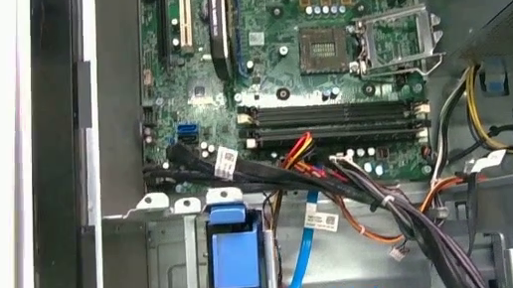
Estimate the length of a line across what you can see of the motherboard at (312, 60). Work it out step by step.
Actual size ≈ 24.8 cm
Endpoints: (141, 60), (434, 60)
Size in the image = 434 - 141 = 293 px
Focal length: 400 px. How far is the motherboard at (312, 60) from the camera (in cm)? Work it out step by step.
Depth = focal length · actual size / size in the image = 400 · 24.8 / 293 = 33.9 cm
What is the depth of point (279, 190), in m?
0.28
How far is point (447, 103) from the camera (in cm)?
33.8
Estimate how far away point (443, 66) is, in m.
0.34
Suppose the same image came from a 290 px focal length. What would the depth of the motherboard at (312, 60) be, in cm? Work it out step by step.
Depth = focal length · actual size / size in the image = 290 · 24.8 / 293 = 24.5 cm
